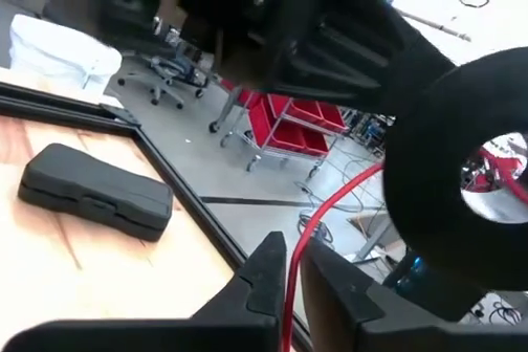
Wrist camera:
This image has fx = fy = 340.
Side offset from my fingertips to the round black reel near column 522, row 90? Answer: Right: 55 mm.
